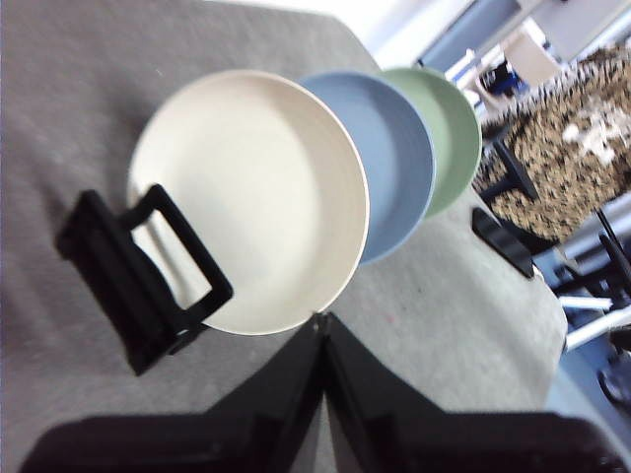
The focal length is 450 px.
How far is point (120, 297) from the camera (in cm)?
32.8
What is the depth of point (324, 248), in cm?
35.7
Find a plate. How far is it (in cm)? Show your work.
Pixel: (385, 125)
Endpoints: (352, 72), (407, 236)
Size in the image = √((407 − 352)² + (236 − 72)²) = 173 px
Actual size ≈ 16.6 cm
Depth = focal length × actual size ÷ size in the image = 450 × 16.6 ÷ 173 = 43.2 cm
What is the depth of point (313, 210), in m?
0.361
